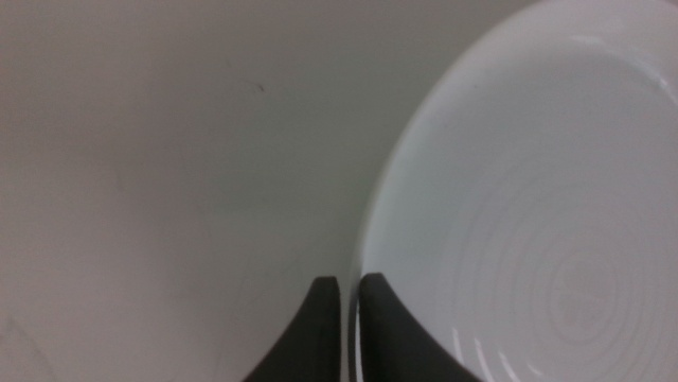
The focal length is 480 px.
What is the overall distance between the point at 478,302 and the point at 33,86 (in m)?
0.15

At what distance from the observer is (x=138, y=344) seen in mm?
144

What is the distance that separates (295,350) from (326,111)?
0.10 meters

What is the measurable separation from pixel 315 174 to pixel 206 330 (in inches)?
2.39

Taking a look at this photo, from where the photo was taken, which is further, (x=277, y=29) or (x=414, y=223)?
(x=277, y=29)

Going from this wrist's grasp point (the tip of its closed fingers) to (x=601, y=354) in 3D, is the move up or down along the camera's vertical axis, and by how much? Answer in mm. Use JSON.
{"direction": "down", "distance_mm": 24}

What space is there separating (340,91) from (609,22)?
91mm

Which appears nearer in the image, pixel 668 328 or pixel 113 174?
pixel 113 174

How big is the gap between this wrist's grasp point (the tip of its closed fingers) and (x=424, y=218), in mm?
40

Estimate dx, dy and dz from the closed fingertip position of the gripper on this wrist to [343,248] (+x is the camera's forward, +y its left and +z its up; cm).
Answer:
(4.4, 0.2, 1.2)

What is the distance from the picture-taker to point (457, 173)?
145 millimetres

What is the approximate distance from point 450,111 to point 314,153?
4.8 centimetres

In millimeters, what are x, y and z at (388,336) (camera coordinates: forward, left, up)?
(94, -10, -29)

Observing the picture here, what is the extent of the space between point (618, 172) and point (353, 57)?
3.83 inches

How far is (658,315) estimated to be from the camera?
17.1 centimetres

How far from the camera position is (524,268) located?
0.15m

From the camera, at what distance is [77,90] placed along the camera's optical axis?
146mm

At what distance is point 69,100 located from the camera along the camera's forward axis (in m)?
0.14

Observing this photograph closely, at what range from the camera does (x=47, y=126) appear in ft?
0.47

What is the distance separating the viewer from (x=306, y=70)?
0.550ft

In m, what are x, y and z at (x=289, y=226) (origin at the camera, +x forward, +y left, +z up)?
(0.159, 0.016, -0.012)

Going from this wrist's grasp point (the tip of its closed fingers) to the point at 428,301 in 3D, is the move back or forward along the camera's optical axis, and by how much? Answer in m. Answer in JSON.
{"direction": "forward", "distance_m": 0.024}

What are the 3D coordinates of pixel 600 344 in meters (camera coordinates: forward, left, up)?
(0.163, -0.088, -0.052)

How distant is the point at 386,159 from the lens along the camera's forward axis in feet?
0.56
